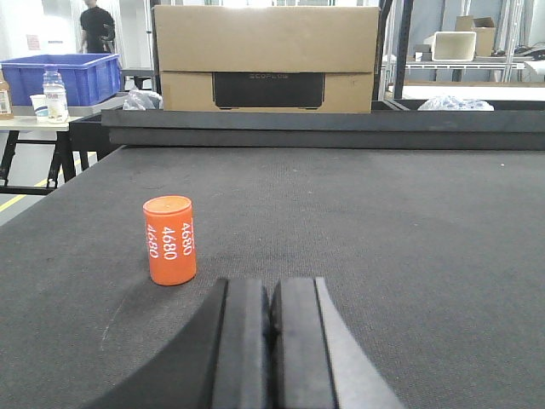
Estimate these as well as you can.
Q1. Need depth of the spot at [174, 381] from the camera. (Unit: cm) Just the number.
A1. 7.3

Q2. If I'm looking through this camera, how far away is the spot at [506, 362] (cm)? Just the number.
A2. 32.8

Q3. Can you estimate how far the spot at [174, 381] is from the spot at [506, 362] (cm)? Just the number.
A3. 34.0

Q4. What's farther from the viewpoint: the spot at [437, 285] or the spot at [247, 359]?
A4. spot at [437, 285]

